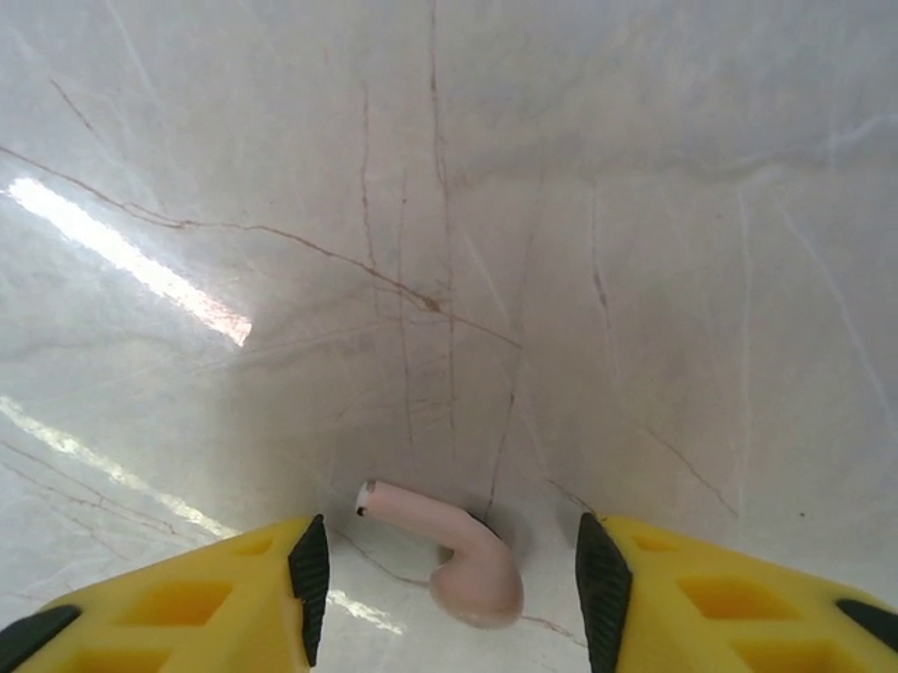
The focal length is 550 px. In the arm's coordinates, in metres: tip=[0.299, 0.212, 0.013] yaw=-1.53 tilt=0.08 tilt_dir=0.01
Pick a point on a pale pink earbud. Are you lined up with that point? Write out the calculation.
Pale pink earbud: at (479, 588)
Going straight down, the gripper lands at: (451, 546)
Gap right in the picture ≈ 0.004 m
Gap up in the picture ≈ -0.003 m
Picture right, in the arm's axes = (cos(yaw), sin(yaw)) = (cos(-1.53), sin(-1.53)) = (0.041, -0.999)
Picture up, in the arm's axes = (-sin(yaw), cos(yaw)) = (0.999, 0.041)
Move = gap right × picture right + gap up × picture up = 0.004 × (0.041, -0.999) + (-0.003) × (0.999, 0.041) = (-0.003, -0.004) m
Goal = tip + move = (0.299, 0.212) + (-0.003, -0.004) = (0.296, 0.208) m
Distance to move = √((-0.003)² + (-0.004)²) = 0.005 m
Lined up (within 0.02 m)? 0.005 < 0.02, so yes
